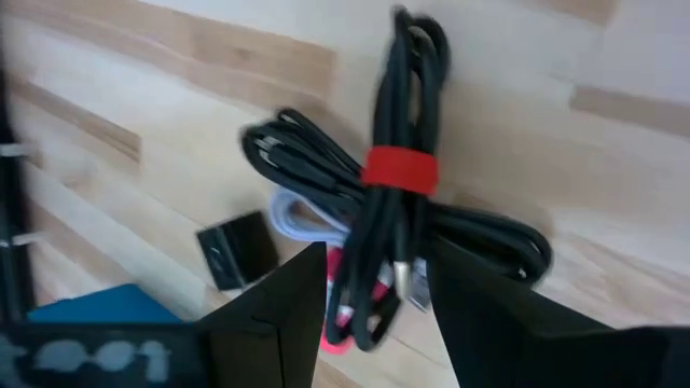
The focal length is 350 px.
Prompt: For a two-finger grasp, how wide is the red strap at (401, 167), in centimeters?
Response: 1.4 cm.

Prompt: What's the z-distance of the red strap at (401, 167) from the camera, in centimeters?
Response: 11.8 cm.

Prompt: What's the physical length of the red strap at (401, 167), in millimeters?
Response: 26 mm.

